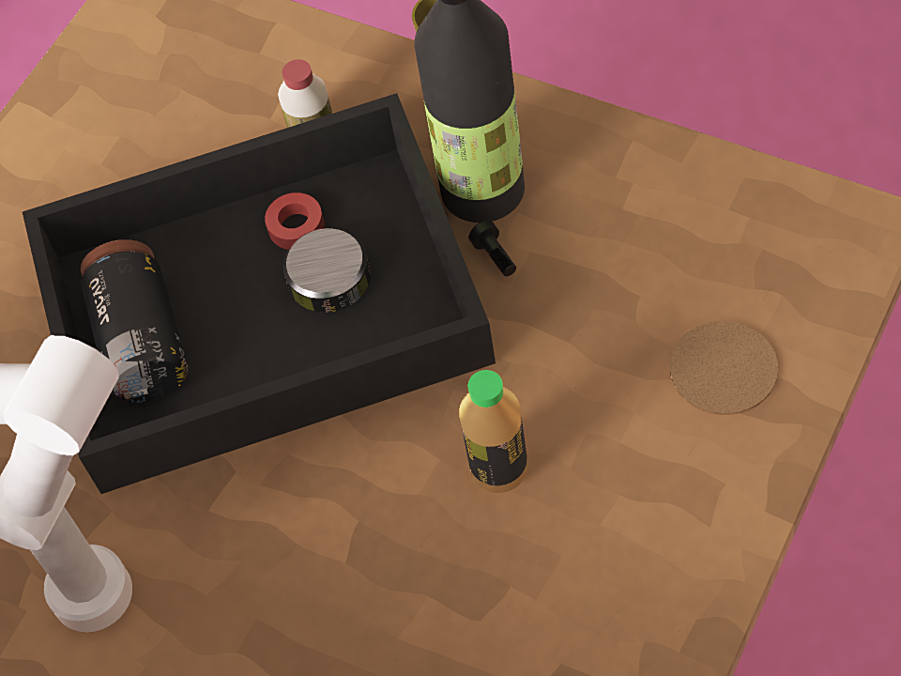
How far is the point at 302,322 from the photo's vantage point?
1736mm

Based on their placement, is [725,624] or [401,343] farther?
[401,343]

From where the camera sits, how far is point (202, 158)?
176.7 cm

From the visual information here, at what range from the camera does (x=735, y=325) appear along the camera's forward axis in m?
1.682

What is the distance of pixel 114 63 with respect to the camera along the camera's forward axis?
194.7cm

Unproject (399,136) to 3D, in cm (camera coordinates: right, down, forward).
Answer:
(-5.2, -20.5, 176.4)

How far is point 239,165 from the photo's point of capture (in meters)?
1.780

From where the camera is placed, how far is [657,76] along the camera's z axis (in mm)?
2962

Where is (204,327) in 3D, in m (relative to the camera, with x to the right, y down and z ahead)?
(-0.248, -0.011, 1.745)

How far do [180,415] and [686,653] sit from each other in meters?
0.509

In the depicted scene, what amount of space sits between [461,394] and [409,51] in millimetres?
443

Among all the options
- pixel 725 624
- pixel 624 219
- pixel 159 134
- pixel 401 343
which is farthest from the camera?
pixel 159 134

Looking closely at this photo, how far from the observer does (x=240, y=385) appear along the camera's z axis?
170.5 centimetres

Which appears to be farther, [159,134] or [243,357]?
[159,134]

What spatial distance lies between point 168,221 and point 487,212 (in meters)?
0.337

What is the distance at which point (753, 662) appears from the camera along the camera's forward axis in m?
2.403

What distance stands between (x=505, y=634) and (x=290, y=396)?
29.9 centimetres
